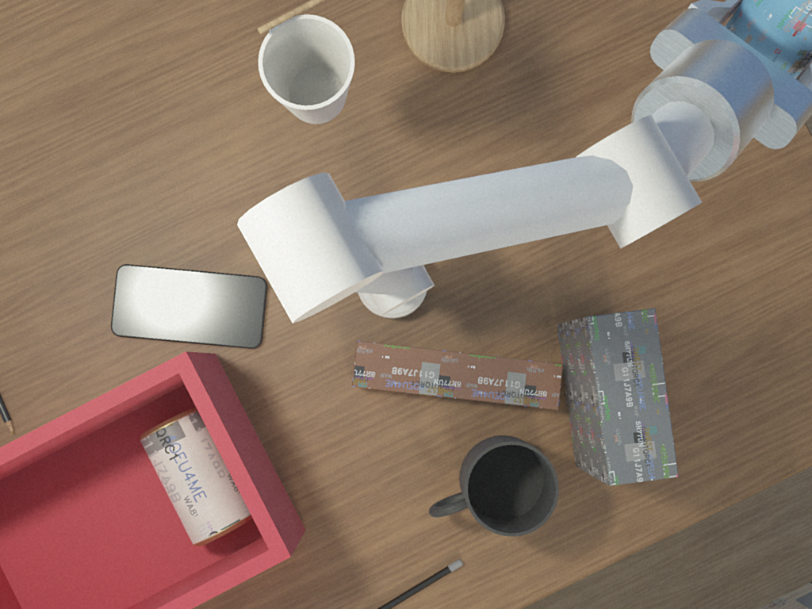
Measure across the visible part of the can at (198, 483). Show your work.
Actual size ≈ 12.1 cm
Edges: (166, 420), (224, 534)
Size in the image = √((224 - 166)² + (534 - 420)²) = 128 px
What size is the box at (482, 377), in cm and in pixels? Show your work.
Actual size ≈ 20.2 cm
Edges: (355, 363), (559, 386)
Size in the image = √((559 - 355)² + (386 - 363)²) = 205 px
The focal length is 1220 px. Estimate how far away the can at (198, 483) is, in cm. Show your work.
Depth = focal length · actual size / size in the image = 1220 · 12.1 / 128 = 115.3 cm
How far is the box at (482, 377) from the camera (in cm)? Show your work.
Depth = focal length · actual size / size in the image = 1220 · 20.2 / 205 = 120.2 cm
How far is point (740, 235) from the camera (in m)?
1.24
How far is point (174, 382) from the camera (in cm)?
114.1
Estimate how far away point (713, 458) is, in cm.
122.9
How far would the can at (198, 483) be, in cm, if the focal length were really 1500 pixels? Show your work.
Depth = focal length · actual size / size in the image = 1500 · 12.1 / 128 = 141.8 cm
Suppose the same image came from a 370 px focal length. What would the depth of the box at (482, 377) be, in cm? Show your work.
Depth = focal length · actual size / size in the image = 370 · 20.2 / 205 = 36.5 cm
